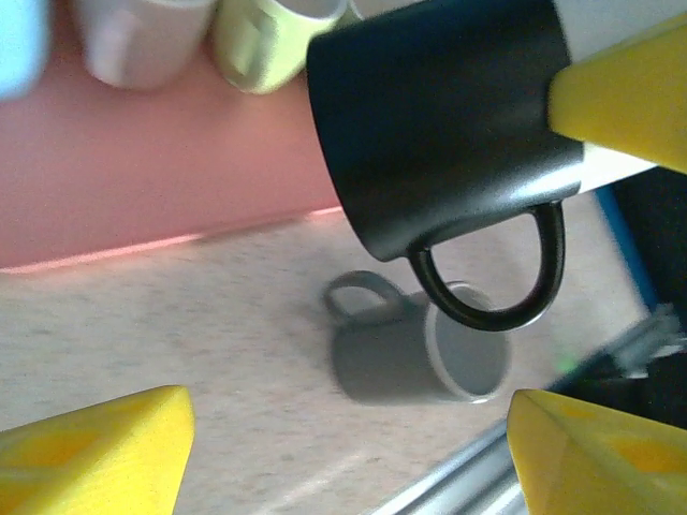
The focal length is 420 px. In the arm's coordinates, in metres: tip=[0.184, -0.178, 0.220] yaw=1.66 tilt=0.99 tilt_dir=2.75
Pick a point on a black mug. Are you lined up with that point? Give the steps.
Black mug: pixel (430, 90)
Spot straight below the gripper: (156, 411)
Offset right in the picture ≈ 0.014 m
Offset up in the picture ≈ 0.083 m
Picture right, in the arm's axes = (cos(yaw), sin(yaw)) = (cos(1.66), sin(1.66)) = (-0.089, 0.996)
Picture up, in the arm's axes = (-sin(yaw), cos(yaw)) = (-0.996, -0.089)
Move = offset right × picture right + offset up × picture up = 0.014 × (-0.089, 0.996) + 0.083 × (-0.996, -0.089) = (-0.084, 0.007) m
Target = tip + move = (0.184, -0.178) + (-0.084, 0.007) = (0.100, -0.171) m
Distance to move = √((-0.084)² + 0.007²) = 0.084 m
Lined up (within 0.02 m)? 0.084 ≥ 0.02, so no
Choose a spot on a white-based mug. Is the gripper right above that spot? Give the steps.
White-based mug: pixel (140, 42)
Spot straight below the gripper: (156, 411)
Offset right in the picture ≈ -0.055 m
Offset up in the picture ≈ 0.207 m
Picture right, in the arm's axes = (cos(yaw), sin(yaw)) = (cos(1.66), sin(1.66)) = (-0.089, 0.996)
Picture up, in the arm's axes = (-sin(yaw), cos(yaw)) = (-0.996, -0.089)
Move = offset right × picture right + offset up × picture up = -0.055 × (-0.089, 0.996) + 0.207 × (-0.996, -0.089) = (-0.201, -0.073) m
Target = tip + move = (0.184, -0.178) + (-0.201, -0.073) = (-0.017, -0.251) m
Distance to move = √((-0.201)² + (-0.073)²) = 0.214 m
Lined up (within 0.02 m)? 0.214 ≥ 0.02, so no
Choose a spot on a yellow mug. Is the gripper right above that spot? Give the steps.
Yellow mug: pixel (261, 37)
Spot straight below the gripper: (156, 411)
Offset right in the picture ≈ 0.013 m
Offset up in the picture ≈ 0.234 m
Picture right, in the arm's axes = (cos(yaw), sin(yaw)) = (cos(1.66), sin(1.66)) = (-0.089, 0.996)
Picture up, in the arm's axes = (-sin(yaw), cos(yaw)) = (-0.996, -0.089)
Move = offset right × picture right + offset up × picture up = 0.013 × (-0.089, 0.996) + 0.234 × (-0.996, -0.089) = (-0.234, -0.008) m
Target = tip + move = (0.184, -0.178) + (-0.234, -0.008) = (-0.050, -0.186) m
Distance to move = √((-0.234)² + (-0.008)²) = 0.234 m
Lined up (within 0.02 m)? 0.234 ≥ 0.02, so no
